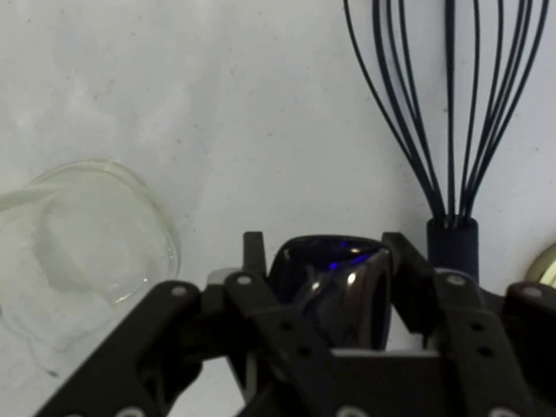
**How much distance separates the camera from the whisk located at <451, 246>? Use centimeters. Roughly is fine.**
21cm

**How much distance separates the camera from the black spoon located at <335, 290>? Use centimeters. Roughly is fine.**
15cm

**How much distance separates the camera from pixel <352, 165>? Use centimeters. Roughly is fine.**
22cm

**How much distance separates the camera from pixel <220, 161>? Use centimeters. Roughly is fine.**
22cm

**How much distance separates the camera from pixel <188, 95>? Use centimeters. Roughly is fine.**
21cm

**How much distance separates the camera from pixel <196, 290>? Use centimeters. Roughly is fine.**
12cm

